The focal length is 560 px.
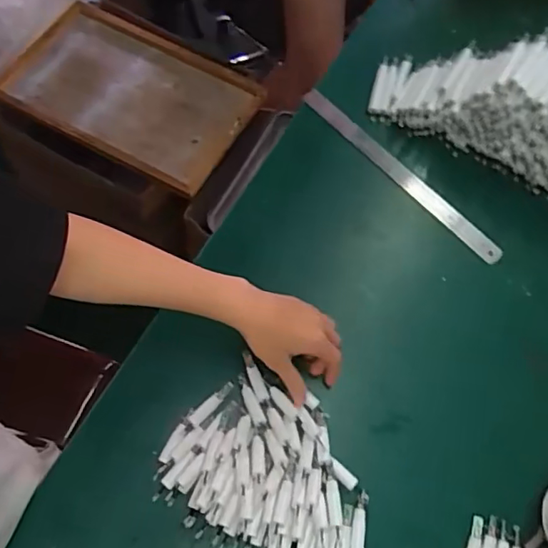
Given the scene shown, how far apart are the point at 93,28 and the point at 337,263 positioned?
0.917 meters

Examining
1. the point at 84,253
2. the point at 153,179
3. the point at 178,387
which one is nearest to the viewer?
the point at 84,253

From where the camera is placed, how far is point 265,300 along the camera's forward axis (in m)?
0.554

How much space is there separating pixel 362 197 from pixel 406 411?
0.250m

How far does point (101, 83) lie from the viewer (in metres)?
1.167

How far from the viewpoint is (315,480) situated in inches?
21.46

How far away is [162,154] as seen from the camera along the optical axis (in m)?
1.091

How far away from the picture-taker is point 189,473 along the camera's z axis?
551mm

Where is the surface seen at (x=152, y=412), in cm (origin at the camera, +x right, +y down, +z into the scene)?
(-13.0, 14.7, 59.2)

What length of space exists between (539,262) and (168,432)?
1.573ft

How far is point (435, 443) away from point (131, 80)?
3.101 ft

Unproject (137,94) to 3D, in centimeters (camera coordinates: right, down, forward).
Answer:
(-28.6, -37.6, 114.7)

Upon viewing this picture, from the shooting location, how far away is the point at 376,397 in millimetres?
612

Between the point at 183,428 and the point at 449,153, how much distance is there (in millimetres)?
487

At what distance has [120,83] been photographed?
116.8 centimetres

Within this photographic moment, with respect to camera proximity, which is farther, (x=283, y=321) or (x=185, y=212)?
(x=185, y=212)

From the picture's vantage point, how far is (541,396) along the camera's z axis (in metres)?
0.623

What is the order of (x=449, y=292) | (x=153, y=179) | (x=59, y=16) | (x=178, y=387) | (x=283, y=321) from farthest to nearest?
(x=59, y=16) → (x=153, y=179) → (x=449, y=292) → (x=178, y=387) → (x=283, y=321)

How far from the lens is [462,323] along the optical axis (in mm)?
654

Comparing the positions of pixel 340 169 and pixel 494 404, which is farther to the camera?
pixel 340 169

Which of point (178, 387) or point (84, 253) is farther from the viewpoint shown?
point (178, 387)

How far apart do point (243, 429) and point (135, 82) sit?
872mm

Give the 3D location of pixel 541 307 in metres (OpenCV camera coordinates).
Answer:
(0.312, 0.039, 0.668)
